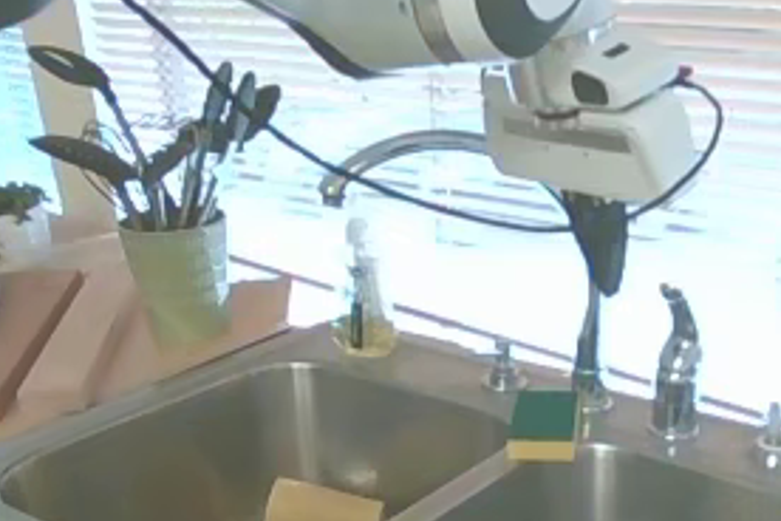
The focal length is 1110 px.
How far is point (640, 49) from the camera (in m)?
0.77
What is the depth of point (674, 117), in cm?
77.3
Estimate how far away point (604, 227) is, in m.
0.87
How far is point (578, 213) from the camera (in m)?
0.88
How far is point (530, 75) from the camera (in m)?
0.78
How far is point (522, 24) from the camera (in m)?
0.68
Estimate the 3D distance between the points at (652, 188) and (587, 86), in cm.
8.4
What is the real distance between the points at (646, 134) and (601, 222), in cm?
11.6
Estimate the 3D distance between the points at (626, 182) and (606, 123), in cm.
5.0
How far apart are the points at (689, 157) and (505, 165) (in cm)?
18.6
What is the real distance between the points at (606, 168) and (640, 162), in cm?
4.1
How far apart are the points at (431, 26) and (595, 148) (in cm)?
17.0
